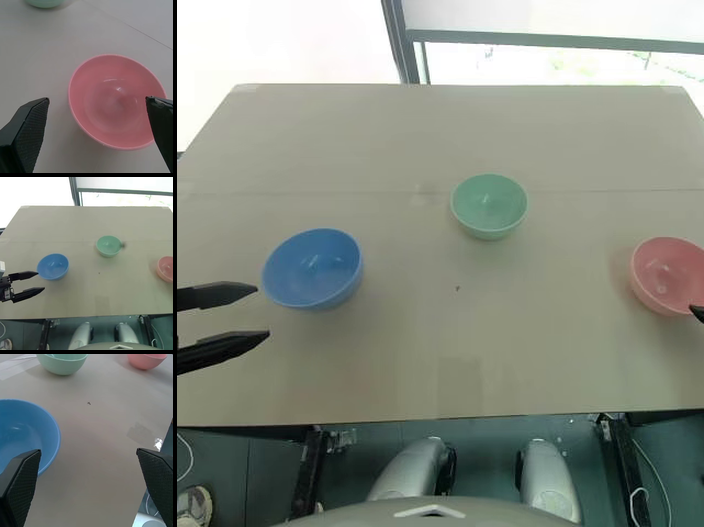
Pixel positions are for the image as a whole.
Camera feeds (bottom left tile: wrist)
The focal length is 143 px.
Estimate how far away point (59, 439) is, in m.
0.172
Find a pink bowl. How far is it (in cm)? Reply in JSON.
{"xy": [146, 360], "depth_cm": 44.4}
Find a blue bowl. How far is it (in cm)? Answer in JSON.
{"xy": [4, 437], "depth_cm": 21.2}
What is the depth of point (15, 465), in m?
0.072
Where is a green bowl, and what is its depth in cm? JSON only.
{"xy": [62, 362], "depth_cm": 31.8}
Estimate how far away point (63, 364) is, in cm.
32.2
